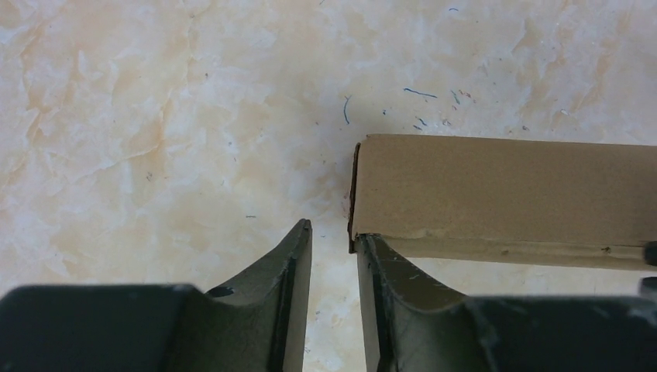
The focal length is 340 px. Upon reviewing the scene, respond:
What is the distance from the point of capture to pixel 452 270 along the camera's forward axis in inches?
9.40

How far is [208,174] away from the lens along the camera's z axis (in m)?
0.247

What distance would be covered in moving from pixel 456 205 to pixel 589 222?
4.9 cm

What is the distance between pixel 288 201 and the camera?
0.244 metres

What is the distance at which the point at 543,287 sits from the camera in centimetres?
23.6

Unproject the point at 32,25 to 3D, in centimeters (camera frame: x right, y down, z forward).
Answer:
(-23.2, -12.3, 25.5)

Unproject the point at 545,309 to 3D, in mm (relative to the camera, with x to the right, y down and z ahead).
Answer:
(20, 12, 32)

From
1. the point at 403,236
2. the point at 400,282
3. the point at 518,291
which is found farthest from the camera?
the point at 518,291

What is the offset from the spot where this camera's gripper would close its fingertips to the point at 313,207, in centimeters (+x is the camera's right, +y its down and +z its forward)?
(-1.5, -0.4, 9.4)

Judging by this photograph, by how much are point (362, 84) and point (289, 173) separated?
0.275ft

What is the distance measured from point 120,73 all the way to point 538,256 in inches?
11.54

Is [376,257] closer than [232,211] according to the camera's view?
Yes

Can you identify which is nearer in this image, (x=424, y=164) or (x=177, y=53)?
(x=424, y=164)

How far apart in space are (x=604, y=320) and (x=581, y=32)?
284 mm

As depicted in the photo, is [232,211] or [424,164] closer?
[424,164]

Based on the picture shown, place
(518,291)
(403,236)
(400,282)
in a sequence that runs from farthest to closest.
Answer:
(518,291) > (403,236) > (400,282)

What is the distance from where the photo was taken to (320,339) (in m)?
0.242

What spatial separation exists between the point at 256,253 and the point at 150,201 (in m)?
0.089

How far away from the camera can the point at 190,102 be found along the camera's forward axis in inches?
9.79

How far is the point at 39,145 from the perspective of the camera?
25.3 centimetres

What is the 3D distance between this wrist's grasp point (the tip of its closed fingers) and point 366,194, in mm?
25

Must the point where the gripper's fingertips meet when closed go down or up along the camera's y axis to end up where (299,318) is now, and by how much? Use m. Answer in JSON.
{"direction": "down", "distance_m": 0.023}

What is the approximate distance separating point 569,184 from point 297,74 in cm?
18.5

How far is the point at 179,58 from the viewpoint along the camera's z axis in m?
0.250

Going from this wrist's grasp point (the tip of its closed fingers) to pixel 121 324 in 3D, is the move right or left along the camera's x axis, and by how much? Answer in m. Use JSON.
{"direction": "left", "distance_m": 0.020}

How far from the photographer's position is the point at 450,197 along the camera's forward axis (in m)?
0.131

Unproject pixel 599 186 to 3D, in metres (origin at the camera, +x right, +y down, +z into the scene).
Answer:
(0.104, 0.000, 0.130)
